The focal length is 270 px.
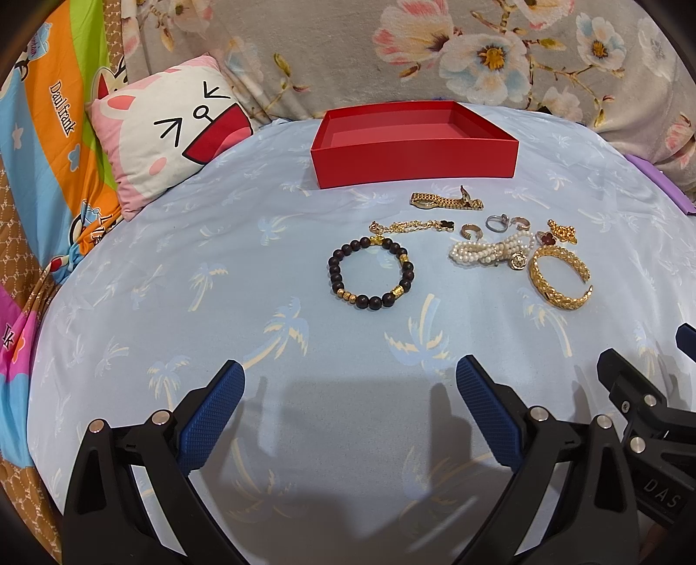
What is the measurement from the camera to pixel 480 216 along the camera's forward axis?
0.713ft

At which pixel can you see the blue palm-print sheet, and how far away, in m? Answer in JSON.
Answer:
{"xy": [218, 283], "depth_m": 0.204}

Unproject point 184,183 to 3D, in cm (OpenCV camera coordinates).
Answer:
(-32.6, -19.7, 43.5)

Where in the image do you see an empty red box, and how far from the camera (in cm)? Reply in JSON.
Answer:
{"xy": [416, 146], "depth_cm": 24.9}

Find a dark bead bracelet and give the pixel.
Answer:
(372, 274)

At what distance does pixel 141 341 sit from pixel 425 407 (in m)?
0.22

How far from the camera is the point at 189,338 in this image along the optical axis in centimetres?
16.8

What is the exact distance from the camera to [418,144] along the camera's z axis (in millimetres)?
247

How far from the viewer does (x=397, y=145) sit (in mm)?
249

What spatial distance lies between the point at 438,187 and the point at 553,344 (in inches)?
7.76

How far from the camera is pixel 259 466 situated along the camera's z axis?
105 mm

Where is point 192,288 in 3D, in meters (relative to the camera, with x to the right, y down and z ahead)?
(-0.135, 0.006, 0.205)

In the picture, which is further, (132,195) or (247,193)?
(132,195)

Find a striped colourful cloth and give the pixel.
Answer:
(39, 131)

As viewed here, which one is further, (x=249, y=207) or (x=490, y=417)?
(x=249, y=207)

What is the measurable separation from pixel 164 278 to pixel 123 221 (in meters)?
0.36

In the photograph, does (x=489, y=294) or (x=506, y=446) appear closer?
(x=506, y=446)

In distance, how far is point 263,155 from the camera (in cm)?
43.7

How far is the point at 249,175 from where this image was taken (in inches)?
14.77

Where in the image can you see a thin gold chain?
(409, 226)

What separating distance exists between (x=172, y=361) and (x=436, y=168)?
30.9 cm

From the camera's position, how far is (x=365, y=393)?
0.422 ft

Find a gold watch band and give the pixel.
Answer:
[446,202]
